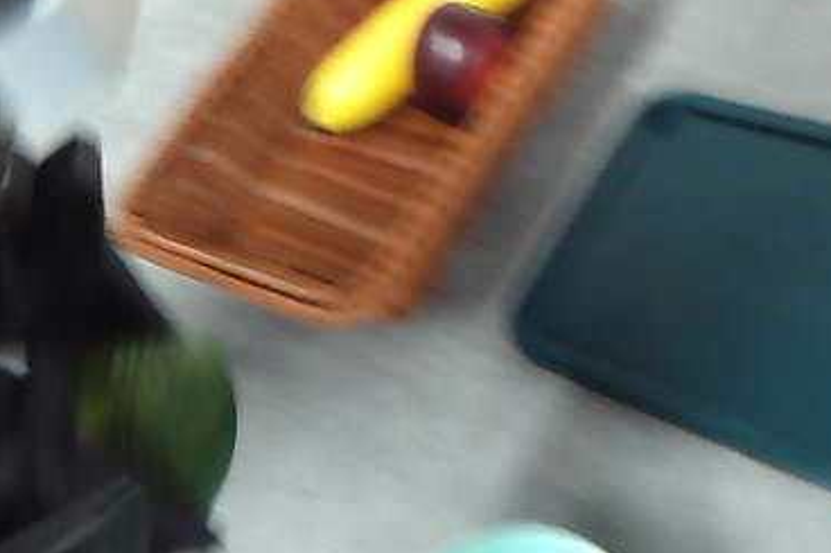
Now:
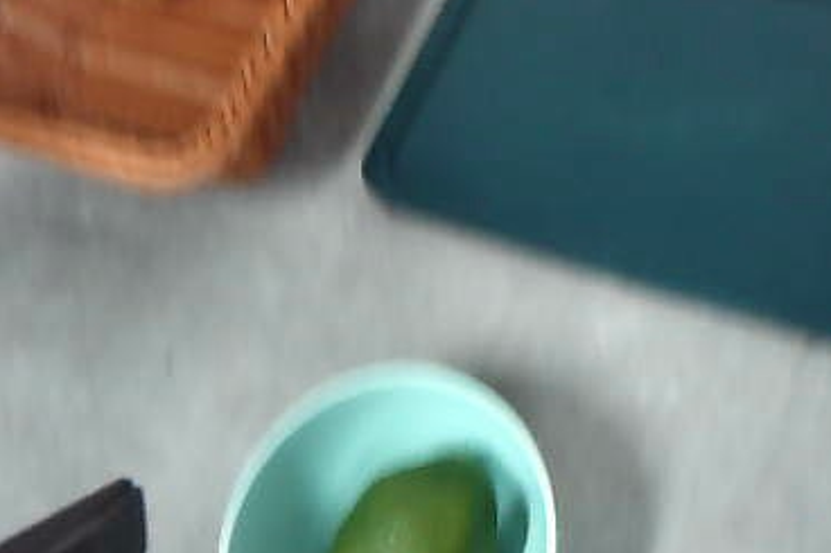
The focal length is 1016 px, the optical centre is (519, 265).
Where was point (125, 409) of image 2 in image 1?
[263, 529]
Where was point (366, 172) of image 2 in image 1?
[511, 320]
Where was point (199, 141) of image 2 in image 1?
[362, 281]
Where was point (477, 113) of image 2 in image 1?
[626, 273]
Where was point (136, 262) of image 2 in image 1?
[290, 386]
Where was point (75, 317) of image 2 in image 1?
hidden
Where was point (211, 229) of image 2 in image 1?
[361, 360]
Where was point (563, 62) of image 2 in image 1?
[714, 229]
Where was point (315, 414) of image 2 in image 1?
out of view
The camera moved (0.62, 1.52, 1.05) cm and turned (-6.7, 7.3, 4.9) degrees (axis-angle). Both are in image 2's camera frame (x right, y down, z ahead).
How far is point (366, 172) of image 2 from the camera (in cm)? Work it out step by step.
Same point in image 1: (511, 320)
Lens distortion: small
With the camera's turn undone = (511, 320) rotated by (6.7, -7.3, -4.9) degrees = (380, 207)
Parallax in y = 207 - 172 = 35 px
Pixels from centre = 207 - 265 = -58 px
Depth = (focal length · move down - pixels from centre · move ahead) / parallax = (1016 · 1.52 - (-58) · 1.05) / 35 = (1544.32 - (-60.9)) / 35 = 1605.22 / 35 = 45.9 cm
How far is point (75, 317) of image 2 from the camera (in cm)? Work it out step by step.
Same point in image 1: hidden, so can't triangulate
Depth ≈ 48.5 cm
